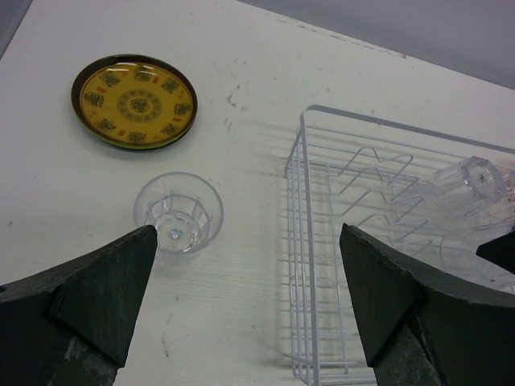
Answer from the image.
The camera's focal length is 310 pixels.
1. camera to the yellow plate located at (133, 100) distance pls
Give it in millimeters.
415 mm
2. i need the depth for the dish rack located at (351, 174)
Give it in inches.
19.3 in
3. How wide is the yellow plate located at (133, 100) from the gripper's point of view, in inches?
5.9 in
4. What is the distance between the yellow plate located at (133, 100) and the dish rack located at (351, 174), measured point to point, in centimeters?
33.3 cm
